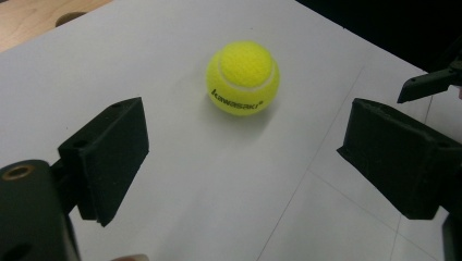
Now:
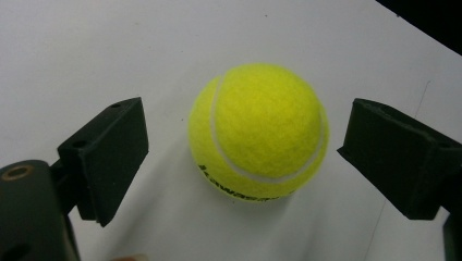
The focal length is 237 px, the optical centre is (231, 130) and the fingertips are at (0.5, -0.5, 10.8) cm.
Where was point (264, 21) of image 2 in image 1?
[250, 31]
